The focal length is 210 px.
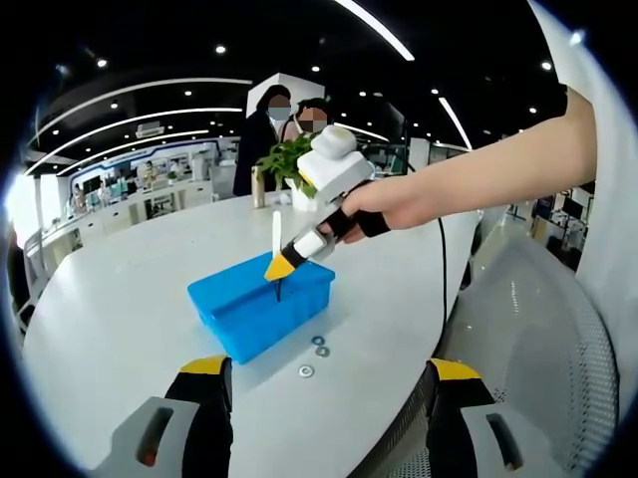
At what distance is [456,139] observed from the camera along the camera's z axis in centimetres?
388.0

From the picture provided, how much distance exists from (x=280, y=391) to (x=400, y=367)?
0.435 feet

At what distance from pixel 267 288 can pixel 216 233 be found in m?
0.359

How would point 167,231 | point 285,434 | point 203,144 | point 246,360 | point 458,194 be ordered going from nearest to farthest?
point 285,434
point 458,194
point 246,360
point 167,231
point 203,144

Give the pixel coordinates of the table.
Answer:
(121, 300)

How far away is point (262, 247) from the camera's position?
481 mm

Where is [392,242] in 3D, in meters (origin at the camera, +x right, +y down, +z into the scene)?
(0.167, -0.045, 0.554)

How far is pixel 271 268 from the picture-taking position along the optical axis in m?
0.254

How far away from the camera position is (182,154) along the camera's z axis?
361.2 cm

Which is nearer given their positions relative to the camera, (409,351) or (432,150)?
(409,351)

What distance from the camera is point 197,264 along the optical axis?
39.1 cm

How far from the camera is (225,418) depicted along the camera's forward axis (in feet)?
0.174

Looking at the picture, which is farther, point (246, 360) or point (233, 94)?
point (233, 94)

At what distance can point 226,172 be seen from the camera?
2267 mm

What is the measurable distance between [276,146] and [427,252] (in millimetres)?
666

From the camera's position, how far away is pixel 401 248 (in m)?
0.519

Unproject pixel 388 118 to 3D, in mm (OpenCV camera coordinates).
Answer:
(535, -1318, 1585)

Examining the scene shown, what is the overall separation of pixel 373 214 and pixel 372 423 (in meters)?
0.223
